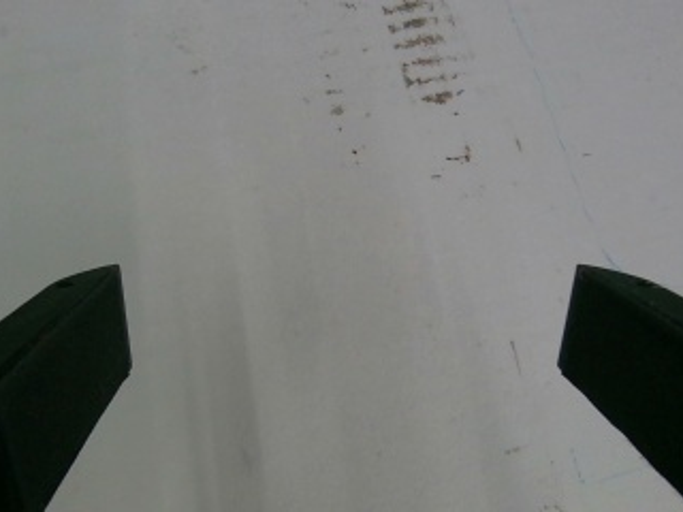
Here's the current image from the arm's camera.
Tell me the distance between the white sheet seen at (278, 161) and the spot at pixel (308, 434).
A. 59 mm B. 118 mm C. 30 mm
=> B
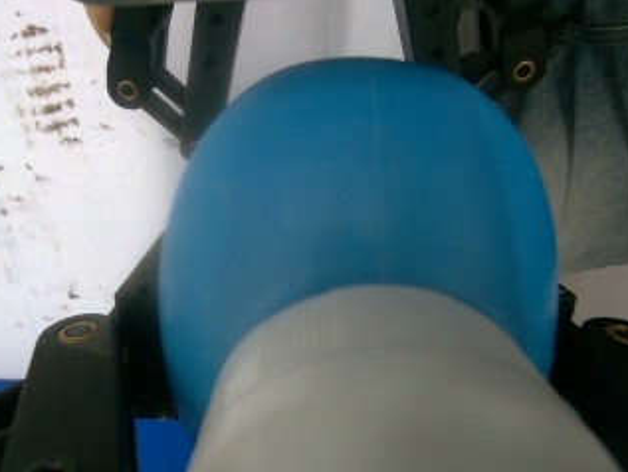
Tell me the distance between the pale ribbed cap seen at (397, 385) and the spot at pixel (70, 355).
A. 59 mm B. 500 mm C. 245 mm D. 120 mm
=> A
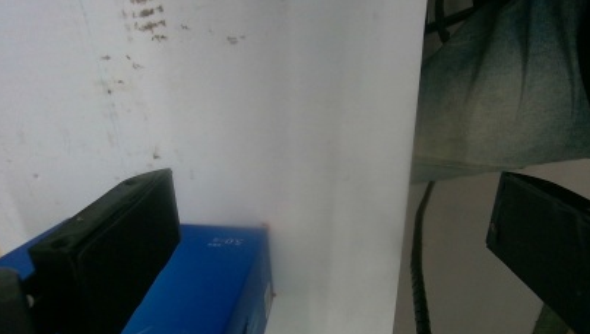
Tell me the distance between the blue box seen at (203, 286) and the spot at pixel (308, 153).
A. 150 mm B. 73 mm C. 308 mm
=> A
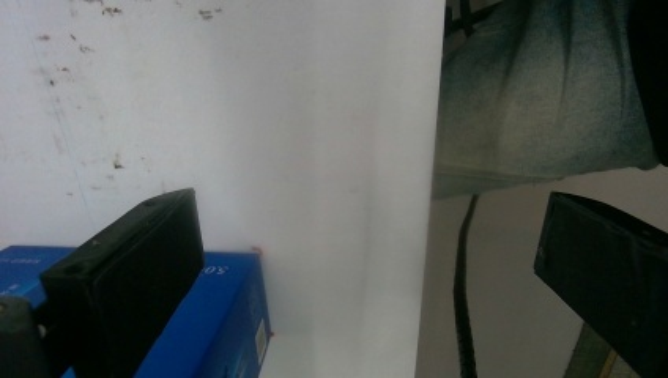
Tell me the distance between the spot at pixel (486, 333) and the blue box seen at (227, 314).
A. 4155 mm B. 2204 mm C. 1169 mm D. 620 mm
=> C
